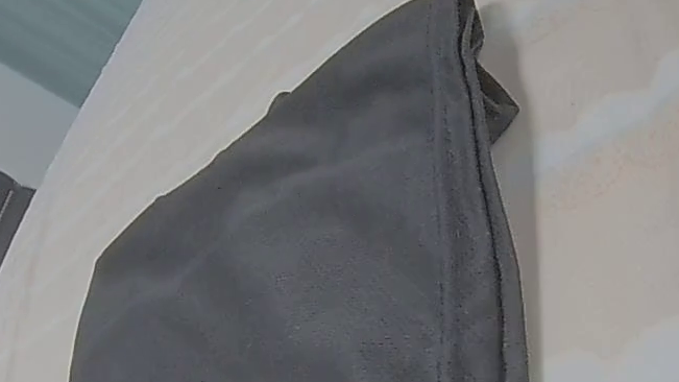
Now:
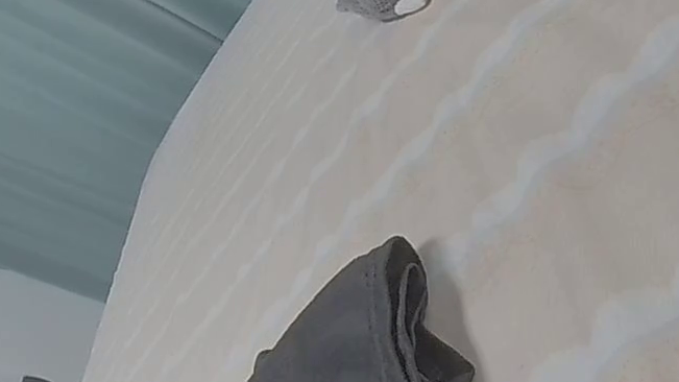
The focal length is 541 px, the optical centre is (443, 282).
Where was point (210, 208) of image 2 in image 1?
out of view
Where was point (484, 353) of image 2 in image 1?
[534, 95]
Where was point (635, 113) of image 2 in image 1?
out of view
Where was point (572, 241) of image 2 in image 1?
[645, 7]
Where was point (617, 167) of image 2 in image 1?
out of view
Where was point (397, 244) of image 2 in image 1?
out of view
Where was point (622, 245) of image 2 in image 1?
out of view
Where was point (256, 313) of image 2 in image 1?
[273, 75]
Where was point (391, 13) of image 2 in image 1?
out of view
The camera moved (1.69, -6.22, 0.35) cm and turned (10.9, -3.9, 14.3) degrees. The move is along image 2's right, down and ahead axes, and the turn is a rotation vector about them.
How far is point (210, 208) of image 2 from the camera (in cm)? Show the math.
Same point in image 1: out of view, so can't triangulate
Estimated depth ≈ 57.3 cm
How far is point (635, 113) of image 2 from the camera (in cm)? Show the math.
Same point in image 1: out of view, so can't triangulate
Estimated depth ≈ 16.8 cm
